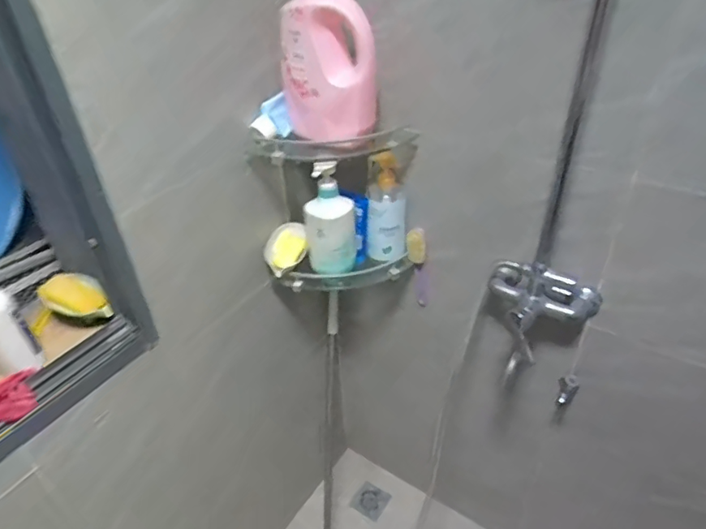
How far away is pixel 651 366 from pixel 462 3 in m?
0.745

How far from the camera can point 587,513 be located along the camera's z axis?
1.255 m

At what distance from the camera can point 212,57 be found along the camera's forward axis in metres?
0.786

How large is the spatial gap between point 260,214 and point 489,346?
2.077 feet

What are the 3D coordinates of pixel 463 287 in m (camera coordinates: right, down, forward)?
(0.245, 0.051, 1.133)

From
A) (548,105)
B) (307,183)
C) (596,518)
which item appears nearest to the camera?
(548,105)

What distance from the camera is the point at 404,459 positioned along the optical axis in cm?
158.5

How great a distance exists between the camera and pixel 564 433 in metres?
1.157

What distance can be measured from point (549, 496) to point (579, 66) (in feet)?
3.461

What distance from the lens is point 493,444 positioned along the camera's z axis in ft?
4.207

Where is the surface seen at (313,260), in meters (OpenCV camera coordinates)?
(-0.080, -0.009, 1.040)

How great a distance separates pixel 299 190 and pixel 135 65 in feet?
1.275

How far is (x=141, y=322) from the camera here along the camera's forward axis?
85.3 cm

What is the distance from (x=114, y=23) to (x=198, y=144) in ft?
0.716

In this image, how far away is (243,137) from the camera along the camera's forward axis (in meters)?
0.898

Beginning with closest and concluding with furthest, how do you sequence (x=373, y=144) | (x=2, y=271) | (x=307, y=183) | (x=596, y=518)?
(x=373, y=144), (x=307, y=183), (x=2, y=271), (x=596, y=518)

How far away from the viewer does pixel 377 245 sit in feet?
3.536

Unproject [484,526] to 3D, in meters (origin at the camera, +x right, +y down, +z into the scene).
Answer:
(0.420, 0.834, 1.633)

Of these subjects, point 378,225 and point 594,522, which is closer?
point 378,225

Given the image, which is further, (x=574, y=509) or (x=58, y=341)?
(x=574, y=509)

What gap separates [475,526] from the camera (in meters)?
1.650

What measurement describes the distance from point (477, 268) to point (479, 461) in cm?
55.6

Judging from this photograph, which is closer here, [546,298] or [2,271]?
[546,298]
